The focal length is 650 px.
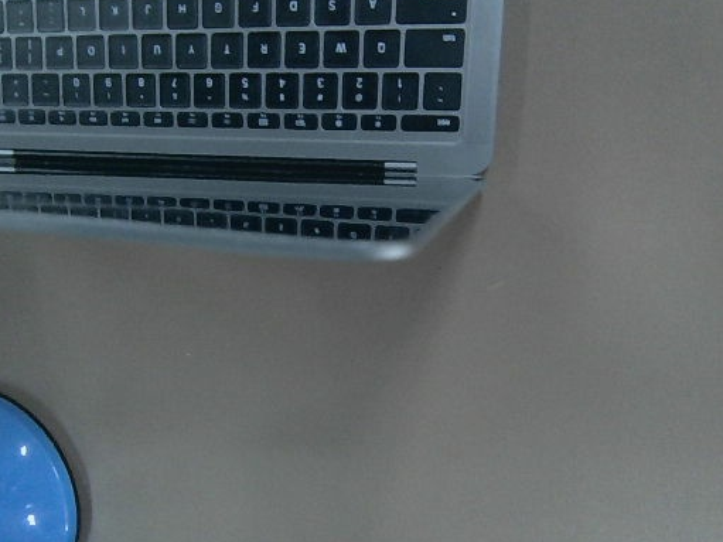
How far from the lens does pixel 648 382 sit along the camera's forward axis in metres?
0.30

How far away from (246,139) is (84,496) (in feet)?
0.78

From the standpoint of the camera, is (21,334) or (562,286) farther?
(21,334)

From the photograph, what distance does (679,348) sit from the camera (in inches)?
11.75

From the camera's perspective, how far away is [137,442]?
1.230ft

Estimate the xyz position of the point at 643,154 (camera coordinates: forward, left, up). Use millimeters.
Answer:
(292, -124, 51)

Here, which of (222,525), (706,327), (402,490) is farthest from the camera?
(222,525)

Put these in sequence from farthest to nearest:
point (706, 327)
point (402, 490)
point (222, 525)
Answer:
point (222, 525), point (402, 490), point (706, 327)

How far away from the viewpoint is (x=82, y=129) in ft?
1.15

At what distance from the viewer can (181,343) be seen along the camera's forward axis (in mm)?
360

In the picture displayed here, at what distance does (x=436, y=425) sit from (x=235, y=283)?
0.13 meters

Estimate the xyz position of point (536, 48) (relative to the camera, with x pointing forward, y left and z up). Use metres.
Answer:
(0.297, -0.078, 0.099)

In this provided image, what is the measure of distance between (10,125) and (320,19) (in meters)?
0.18

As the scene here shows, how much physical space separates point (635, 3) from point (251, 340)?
9.50 inches

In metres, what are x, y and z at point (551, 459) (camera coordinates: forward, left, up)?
(0.319, -0.093, -0.092)

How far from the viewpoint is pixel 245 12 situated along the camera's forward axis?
12.57 inches

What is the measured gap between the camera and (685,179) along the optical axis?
0.29m

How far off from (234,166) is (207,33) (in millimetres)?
66

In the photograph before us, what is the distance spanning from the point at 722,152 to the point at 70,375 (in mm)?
358

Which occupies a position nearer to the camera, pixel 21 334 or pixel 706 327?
pixel 706 327

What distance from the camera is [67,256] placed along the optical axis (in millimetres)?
371

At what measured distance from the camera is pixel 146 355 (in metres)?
0.37

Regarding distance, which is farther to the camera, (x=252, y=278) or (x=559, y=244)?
(x=252, y=278)
